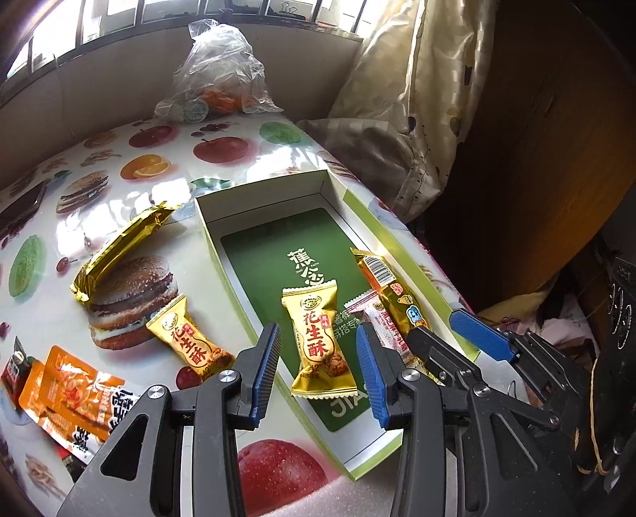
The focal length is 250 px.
Between the spot at pixel <277, 188> and the spot at pixel <193, 359>, how far is it? (Unit: inches) Don't use digits.
seven inches

Is the camera more than 44 inches away from the spot at pixel <499, 261>?
nope

What depth does the camera see the spot at pixel <277, 188> at? (Unit: inches) Don't use digits.
ten inches

How far into the scene is the spot at pixel <318, 215>, counting from the camera? (Unit: inches) Don't use digits.
ten inches

How far is the spot at pixel <260, 271> away from the spot at pixel <443, 83>? (Unit: inches) Don't use digits.
twenty-four inches

Kindly provide the distance between the spot at pixel <499, 261> and the spot at pixel <293, 220>. (Unit: inches) Don't use digits.
thirty-three inches

depth of the spot at pixel <193, 359>
(Unit: inches) Don't use digits.
five inches

